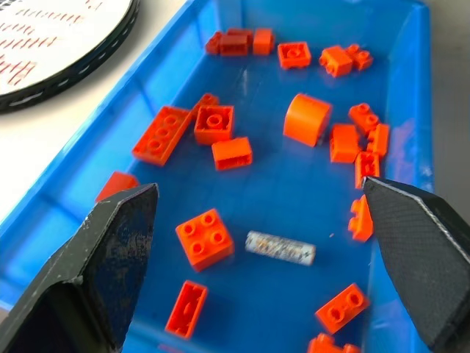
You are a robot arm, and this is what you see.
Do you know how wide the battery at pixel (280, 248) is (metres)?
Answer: 0.015
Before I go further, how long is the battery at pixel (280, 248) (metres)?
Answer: 0.045
